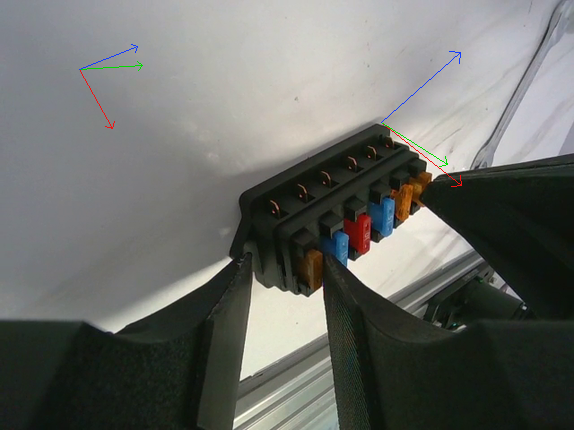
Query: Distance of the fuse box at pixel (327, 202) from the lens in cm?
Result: Somewhere near 15.2 cm.
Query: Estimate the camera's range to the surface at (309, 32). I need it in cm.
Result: Around 13.8 cm.
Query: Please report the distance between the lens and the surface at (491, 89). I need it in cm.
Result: It's about 27.5 cm away.
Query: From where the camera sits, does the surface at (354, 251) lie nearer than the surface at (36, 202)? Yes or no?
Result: No.
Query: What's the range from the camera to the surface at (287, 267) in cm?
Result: I'd say 14.5 cm.
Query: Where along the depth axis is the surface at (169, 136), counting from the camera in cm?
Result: Its depth is about 11.7 cm.
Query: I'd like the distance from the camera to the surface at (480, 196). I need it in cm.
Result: 15.6 cm, roughly.
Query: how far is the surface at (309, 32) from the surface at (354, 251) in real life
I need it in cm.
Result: It comes to 9.4 cm.
